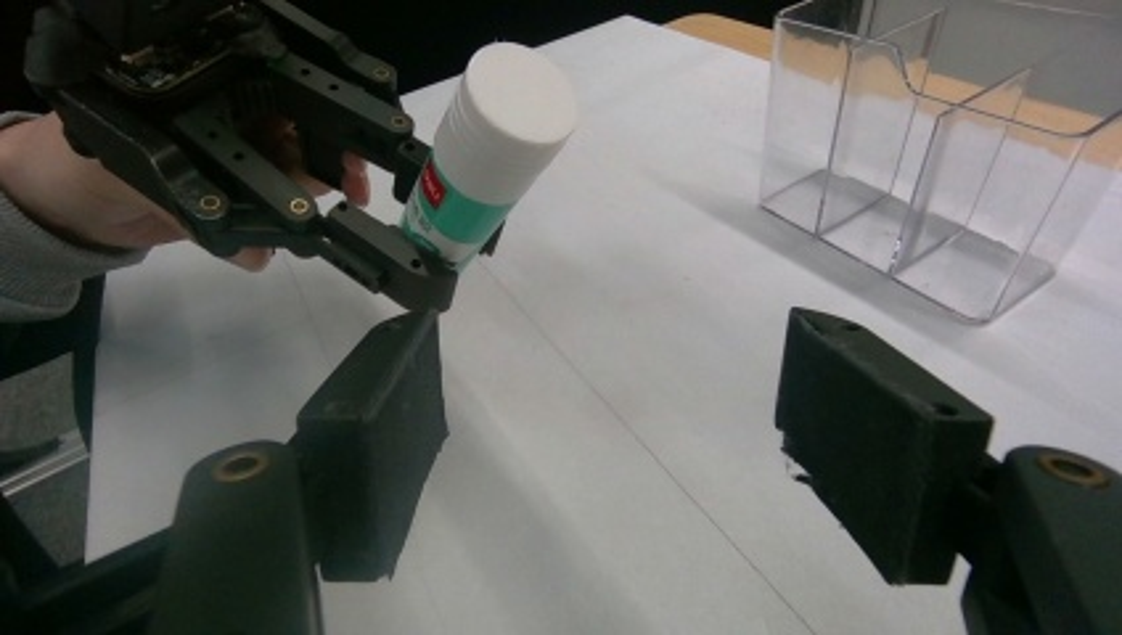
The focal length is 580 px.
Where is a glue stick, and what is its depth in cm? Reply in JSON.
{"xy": [509, 123], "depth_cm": 12.7}
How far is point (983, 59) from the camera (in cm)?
24.4
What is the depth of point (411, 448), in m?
0.081
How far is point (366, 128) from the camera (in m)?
0.186
